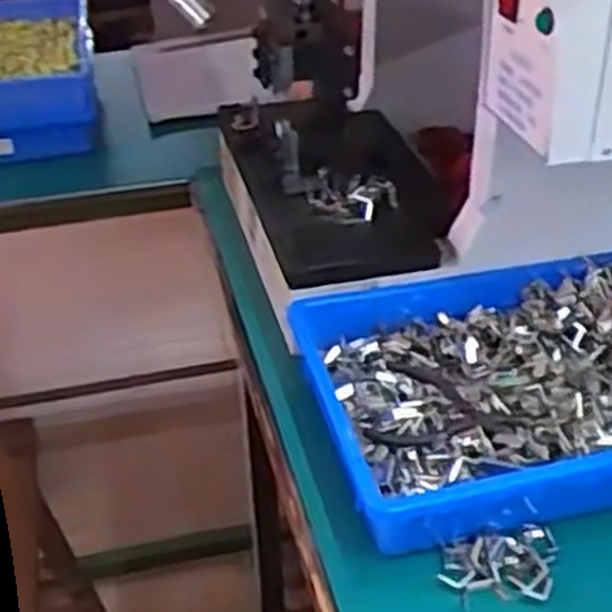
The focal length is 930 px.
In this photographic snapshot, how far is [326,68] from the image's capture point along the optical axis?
2.744 ft

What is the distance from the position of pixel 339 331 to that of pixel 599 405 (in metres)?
0.215

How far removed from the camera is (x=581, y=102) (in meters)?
0.606

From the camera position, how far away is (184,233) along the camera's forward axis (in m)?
2.094

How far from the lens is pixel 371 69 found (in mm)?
1046

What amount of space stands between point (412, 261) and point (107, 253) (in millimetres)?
1436

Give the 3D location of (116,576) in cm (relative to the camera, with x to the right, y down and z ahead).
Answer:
(-29.0, 41.2, 144.1)

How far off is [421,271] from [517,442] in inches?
7.63

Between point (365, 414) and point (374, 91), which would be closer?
point (365, 414)

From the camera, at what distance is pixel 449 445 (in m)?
0.658

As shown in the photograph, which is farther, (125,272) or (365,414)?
(125,272)

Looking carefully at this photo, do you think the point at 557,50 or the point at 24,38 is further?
the point at 24,38

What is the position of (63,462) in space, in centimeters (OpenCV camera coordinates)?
(-45.0, 29.0, 173.5)

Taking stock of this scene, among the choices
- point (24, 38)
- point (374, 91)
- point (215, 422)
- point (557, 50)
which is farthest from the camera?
point (215, 422)

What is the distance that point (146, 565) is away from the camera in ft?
4.748

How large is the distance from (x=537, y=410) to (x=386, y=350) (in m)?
0.140

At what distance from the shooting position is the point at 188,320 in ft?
6.978

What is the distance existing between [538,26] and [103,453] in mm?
1356

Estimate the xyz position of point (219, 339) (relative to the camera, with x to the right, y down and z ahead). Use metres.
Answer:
(-0.199, 0.076, 2.139)

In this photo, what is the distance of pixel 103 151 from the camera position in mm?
1183

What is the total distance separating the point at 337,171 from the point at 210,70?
0.508 m

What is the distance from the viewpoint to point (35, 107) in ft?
3.600

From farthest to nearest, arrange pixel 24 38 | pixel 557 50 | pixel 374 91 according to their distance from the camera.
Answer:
pixel 24 38 > pixel 374 91 > pixel 557 50
